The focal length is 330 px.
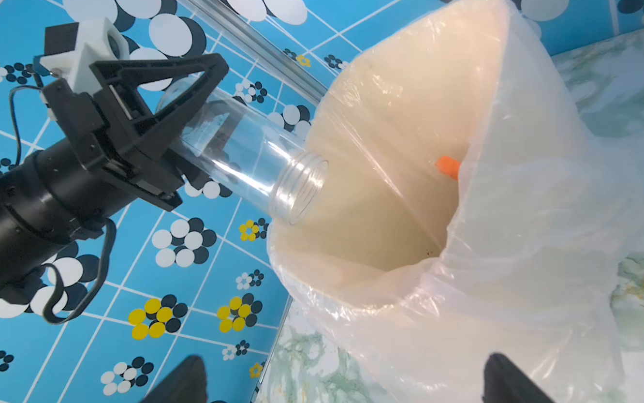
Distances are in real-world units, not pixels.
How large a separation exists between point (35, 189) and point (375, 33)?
550mm

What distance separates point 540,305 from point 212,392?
756 mm

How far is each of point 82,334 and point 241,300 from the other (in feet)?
0.937

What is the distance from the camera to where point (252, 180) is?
0.779 feet

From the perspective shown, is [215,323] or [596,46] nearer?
[596,46]

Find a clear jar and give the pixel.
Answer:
(250, 150)

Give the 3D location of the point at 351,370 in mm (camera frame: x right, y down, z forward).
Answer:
(47, 241, 504)

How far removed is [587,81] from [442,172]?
0.770 ft

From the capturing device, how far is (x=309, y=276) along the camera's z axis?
22.3 centimetres

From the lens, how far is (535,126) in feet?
0.516

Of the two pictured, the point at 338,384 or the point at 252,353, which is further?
the point at 252,353

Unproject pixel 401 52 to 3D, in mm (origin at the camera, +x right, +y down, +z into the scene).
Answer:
(70, -122, 277)

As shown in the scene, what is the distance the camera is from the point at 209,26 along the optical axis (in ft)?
2.319

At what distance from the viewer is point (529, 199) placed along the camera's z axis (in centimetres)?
14.3

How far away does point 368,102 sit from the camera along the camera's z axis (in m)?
0.335

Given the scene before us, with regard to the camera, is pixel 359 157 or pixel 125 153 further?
pixel 359 157

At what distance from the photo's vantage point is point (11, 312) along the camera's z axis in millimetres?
561

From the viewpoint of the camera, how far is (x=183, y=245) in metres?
0.690
